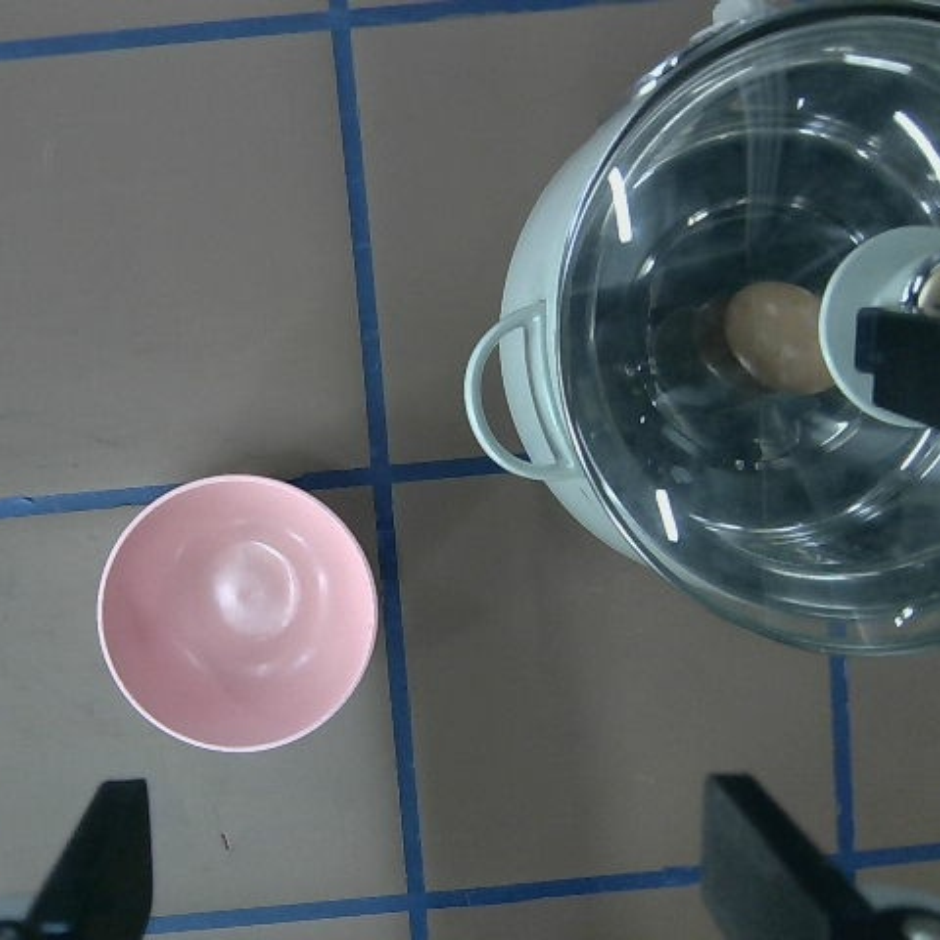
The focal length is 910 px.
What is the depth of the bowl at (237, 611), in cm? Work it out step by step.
Physical size ≈ 13.3 cm
Edge pixels: (98, 613), (376, 613)
Size in pixels = 376 - 98 = 278 px
Depth = focal length × physical size / size in pixels = 910 × 13.3 / 278 = 43.5 cm
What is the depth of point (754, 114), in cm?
38.7
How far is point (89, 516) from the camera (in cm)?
48.4
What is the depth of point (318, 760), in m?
0.493
